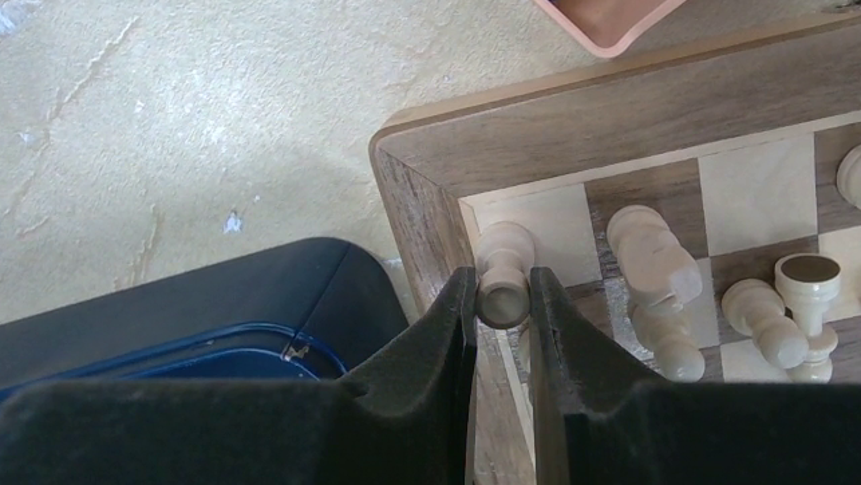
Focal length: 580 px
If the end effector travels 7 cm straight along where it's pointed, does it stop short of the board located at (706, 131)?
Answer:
no
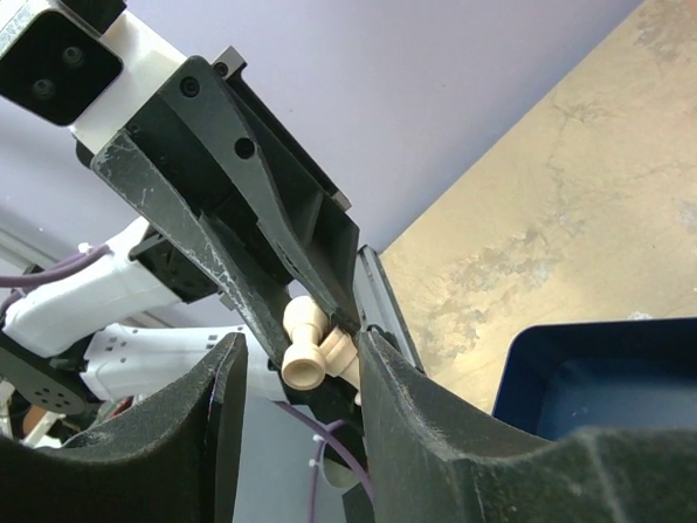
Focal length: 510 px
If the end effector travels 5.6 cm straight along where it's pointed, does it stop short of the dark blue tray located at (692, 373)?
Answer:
yes
